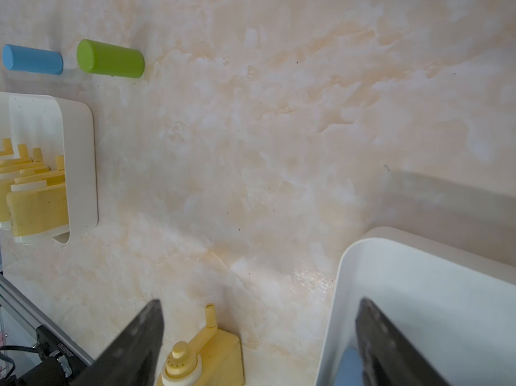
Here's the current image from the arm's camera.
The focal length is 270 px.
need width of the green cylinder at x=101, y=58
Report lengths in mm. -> 28 millimeters
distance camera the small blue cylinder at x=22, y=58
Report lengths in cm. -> 34.4 centimeters
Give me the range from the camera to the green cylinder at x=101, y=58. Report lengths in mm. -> 265 millimeters
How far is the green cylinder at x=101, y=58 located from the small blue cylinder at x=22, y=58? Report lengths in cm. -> 16.8 centimeters
